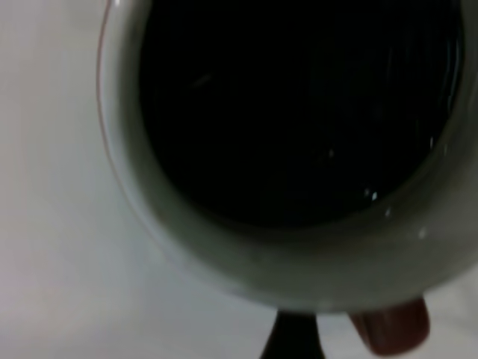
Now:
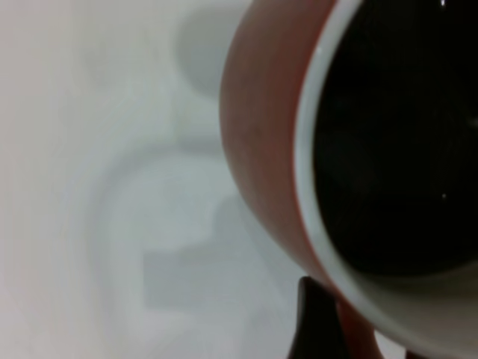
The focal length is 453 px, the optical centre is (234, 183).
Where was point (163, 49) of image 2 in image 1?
out of view
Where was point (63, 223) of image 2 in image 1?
out of view
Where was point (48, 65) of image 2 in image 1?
out of view
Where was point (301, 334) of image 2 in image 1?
on the gripper
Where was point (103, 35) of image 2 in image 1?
out of view
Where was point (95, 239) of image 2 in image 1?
out of view
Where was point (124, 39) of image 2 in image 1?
out of view
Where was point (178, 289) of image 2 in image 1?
[79, 21]
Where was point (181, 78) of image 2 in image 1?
out of view
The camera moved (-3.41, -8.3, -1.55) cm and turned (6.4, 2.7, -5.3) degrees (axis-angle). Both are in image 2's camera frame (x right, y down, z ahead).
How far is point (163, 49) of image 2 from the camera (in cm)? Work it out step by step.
Same point in image 1: out of view, so can't triangulate
Depth by eye ~ 15.2 cm
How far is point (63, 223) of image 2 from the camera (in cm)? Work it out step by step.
Same point in image 1: out of view, so can't triangulate
Depth by eye ~ 16.3 cm
